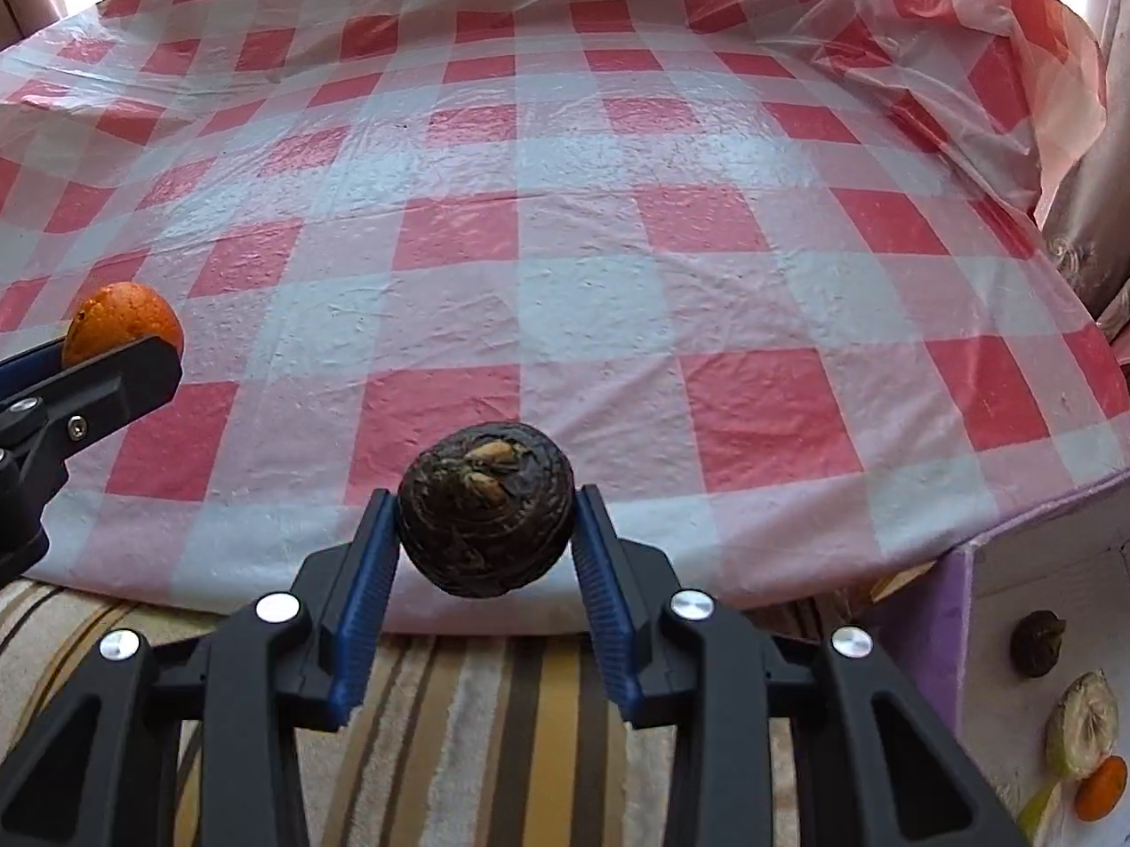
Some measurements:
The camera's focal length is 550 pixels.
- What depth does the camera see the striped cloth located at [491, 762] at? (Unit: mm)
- approx. 108 mm
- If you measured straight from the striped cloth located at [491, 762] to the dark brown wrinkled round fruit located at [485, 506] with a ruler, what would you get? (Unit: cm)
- approx. 6.7 cm
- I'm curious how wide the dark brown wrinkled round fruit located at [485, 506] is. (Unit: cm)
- approx. 3.7 cm
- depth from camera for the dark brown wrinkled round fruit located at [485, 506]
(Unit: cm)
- approx. 10.7 cm
